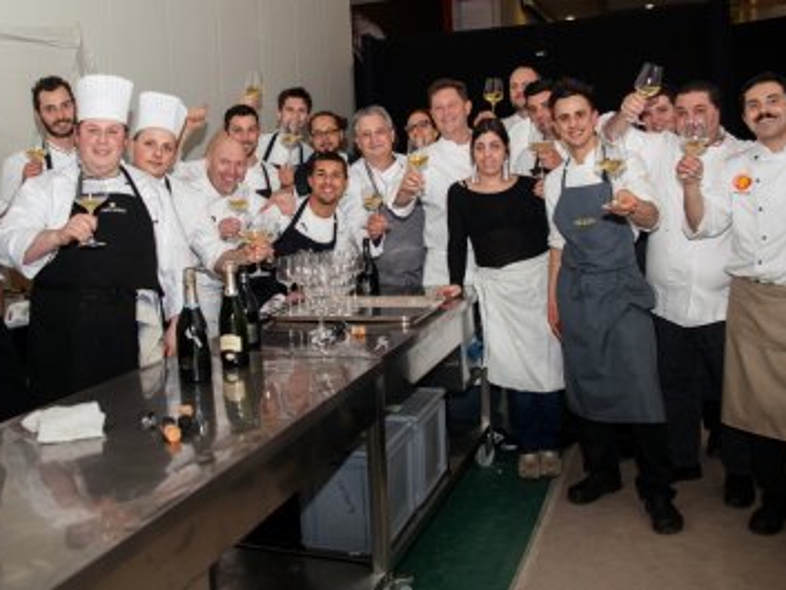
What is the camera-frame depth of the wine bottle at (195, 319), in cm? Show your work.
Edges: (186, 268), (199, 384)
True span parallel to the image plane ≈ 32.6 cm
Span in pixels = sqrt((199 - 186)^2 + (384 - 268)^2) = 117 px
Focal length ≈ 870 px
Depth = focal length * true span / span in pixels = 870 * 32.6 / 117 = 242.4 cm
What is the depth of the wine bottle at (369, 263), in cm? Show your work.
Edges: (368, 238), (367, 295)
True span parallel to the image plane ≈ 26.3 cm
Span in pixels = sqrt((368 - 367)^2 + (295 - 238)^2) = 57 px
Depth = focal length * true span / span in pixels = 870 * 26.3 / 57 = 401.4 cm
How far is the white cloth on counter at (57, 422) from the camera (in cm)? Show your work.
Edges: (20, 426), (106, 416)
True span parallel to the image plane ≈ 19.2 cm
Span in pixels = sqrt((106 - 20)^2 + (426 - 416)^2) = 87 px
Depth = focal length * true span / span in pixels = 870 * 19.2 / 87 = 192.0 cm
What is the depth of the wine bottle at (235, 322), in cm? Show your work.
Edges: (233, 263), (232, 368)
True span parallel to the image plane ≈ 31.9 cm
Span in pixels = sqrt((233 - 232)^2 + (368 - 263)^2) = 105 px
Depth = focal length * true span / span in pixels = 870 * 31.9 / 105 = 264.3 cm
